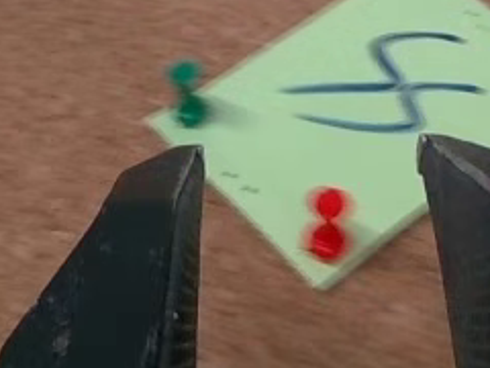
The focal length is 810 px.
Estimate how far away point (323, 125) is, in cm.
16.3
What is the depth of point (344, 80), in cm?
17.0
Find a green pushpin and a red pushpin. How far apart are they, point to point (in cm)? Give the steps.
Green pushpin: pixel (190, 113), depth ~ 16.5 cm
Red pushpin: pixel (325, 246), depth ~ 14.4 cm
Difference across the image ~ 3.4 cm
Depth difference = 16.5 - 14.4 = 2.1 cm
Straight-line distance = sqrt(difference across the image**2 + depth difference**2) = sqrt(3.4**2 + 2.1**2) = 4.0 cm
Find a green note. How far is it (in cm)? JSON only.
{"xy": [407, 58], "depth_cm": 17.3}
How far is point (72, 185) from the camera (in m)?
0.16
